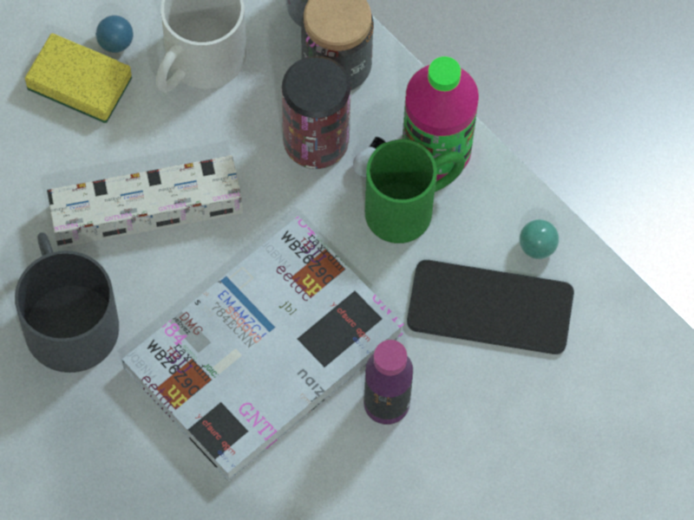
1. What's the distance from my viewpoint to the jar at pixel (x=340, y=35)?
241 cm
2. Please give distance of the box at pixel (x=145, y=201) from the can at pixel (x=316, y=112).
19 cm
3. Estimate the distance that separates the jar at pixel (x=340, y=35) and the bottle at pixel (x=441, y=110).
14 cm
4. Work out how far the bottle at pixel (x=441, y=110) is from the camera's viewpoint.
235 cm
5. Looking at this photo, what's the depth of the can at pixel (x=316, y=112)?
236 cm
